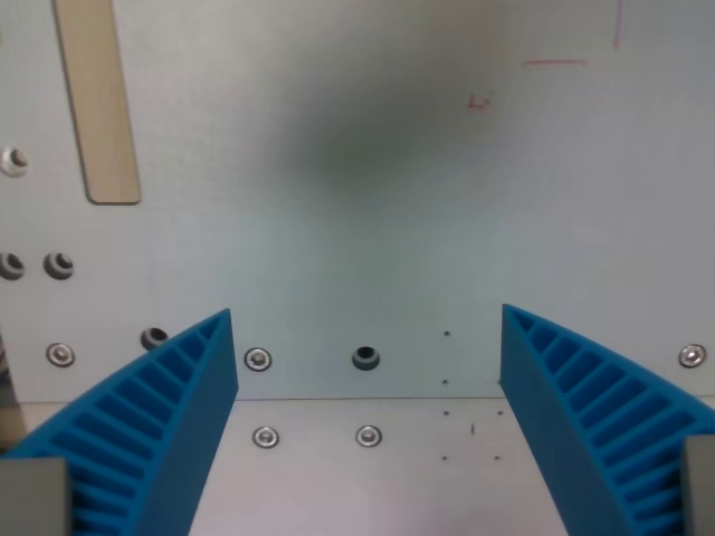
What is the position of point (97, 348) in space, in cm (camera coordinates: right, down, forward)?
(-16.9, 4.7, 43.6)

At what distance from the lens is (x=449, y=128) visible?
0.382 m

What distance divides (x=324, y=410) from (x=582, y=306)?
18.0 centimetres

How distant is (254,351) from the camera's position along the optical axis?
43.6 centimetres

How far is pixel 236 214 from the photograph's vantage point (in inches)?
15.78

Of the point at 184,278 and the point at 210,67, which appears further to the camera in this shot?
the point at 184,278

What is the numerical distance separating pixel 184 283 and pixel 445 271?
16.1cm

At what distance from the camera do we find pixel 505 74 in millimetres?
371

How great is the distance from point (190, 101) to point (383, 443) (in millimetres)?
254

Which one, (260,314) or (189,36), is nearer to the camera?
(189,36)

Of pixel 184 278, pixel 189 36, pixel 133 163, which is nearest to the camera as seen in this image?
pixel 189 36

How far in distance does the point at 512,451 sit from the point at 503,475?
20 millimetres

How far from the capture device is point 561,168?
391mm

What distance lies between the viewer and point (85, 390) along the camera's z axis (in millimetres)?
447

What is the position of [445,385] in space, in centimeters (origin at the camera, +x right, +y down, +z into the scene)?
(5.5, 7.3, 44.7)

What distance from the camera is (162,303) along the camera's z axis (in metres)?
0.423

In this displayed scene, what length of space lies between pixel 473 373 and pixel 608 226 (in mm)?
126

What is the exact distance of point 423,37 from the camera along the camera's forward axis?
1.191 ft

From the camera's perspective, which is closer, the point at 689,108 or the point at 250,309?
the point at 689,108

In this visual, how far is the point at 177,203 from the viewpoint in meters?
0.399

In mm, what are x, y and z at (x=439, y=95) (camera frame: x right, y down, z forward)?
(43, -100, 375)

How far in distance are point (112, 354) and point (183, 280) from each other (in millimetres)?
72

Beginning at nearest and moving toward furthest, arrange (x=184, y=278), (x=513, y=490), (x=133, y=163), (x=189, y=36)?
(x=189, y=36) → (x=133, y=163) → (x=184, y=278) → (x=513, y=490)
